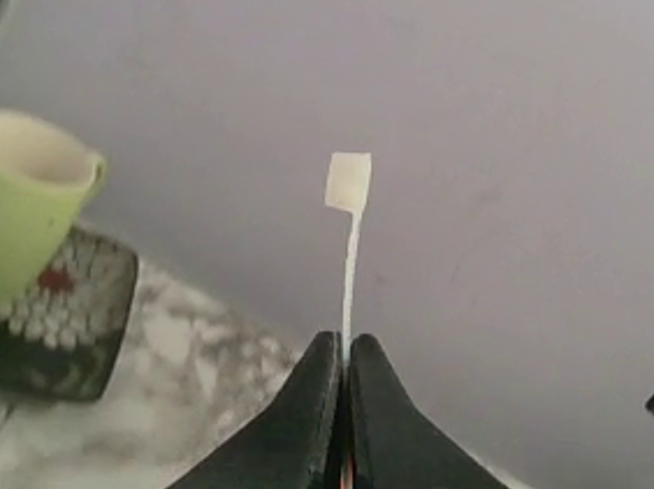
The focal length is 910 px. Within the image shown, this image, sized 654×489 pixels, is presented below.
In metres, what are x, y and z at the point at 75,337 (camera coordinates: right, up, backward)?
(-0.167, -0.061, -0.608)

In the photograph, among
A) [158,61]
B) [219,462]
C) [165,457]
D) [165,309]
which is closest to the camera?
[219,462]

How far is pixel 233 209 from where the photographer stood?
31.85 inches

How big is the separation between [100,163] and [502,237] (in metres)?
0.343

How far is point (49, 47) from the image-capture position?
2.580 feet

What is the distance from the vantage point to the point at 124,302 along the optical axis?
0.648 meters

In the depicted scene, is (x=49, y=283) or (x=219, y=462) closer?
(x=219, y=462)

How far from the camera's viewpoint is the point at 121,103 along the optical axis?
79.2 cm

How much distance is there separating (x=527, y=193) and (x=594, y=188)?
55 mm

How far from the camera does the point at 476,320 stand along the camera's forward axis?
80.6cm

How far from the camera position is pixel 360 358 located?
13.2 cm

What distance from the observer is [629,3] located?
2.240 ft

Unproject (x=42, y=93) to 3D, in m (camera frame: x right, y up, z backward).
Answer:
(-0.249, 0.133, -0.804)

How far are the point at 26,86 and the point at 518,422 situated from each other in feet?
1.759

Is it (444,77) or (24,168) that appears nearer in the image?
(24,168)

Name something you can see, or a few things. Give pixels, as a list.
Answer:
- strap [349,286]

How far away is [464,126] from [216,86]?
0.693ft

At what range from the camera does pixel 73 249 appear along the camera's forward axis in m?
0.682
